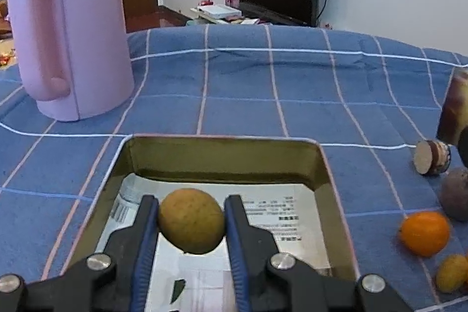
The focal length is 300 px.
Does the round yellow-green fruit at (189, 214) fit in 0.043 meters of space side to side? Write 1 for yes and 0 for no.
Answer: 1
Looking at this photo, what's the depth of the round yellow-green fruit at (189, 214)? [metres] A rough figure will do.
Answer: 0.10 meters
